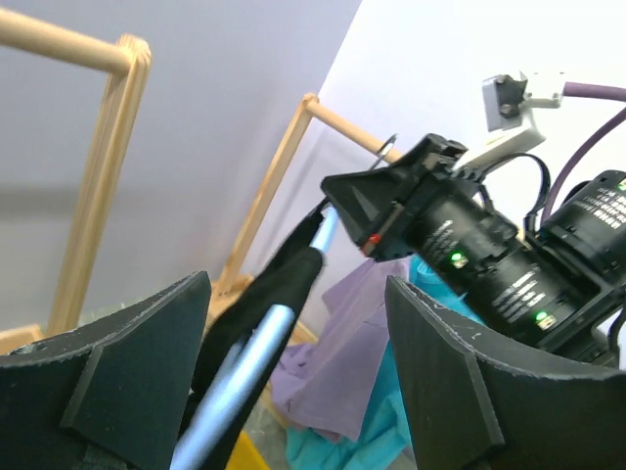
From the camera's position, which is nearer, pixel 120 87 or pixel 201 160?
pixel 120 87

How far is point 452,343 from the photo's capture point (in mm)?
82

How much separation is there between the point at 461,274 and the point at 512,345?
7.03 inches

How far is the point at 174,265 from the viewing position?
3.079 feet

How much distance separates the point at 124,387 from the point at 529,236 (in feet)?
0.797

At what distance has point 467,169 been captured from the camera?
0.818ft

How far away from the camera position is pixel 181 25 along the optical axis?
61.2 centimetres

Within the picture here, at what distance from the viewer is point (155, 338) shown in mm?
98

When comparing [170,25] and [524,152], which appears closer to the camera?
[524,152]

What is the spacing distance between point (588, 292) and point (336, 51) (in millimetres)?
863

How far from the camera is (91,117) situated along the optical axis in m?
0.593

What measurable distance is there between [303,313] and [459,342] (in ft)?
3.221

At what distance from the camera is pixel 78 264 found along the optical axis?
0.505 metres

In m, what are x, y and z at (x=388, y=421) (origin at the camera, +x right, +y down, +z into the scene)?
(0.129, 0.308, 0.638)

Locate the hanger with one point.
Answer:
(240, 382)

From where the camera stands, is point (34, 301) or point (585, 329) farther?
point (34, 301)

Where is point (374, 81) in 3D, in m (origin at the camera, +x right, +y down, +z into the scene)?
(0.140, -0.349, 0.856)

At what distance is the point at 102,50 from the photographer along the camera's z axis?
37.2cm
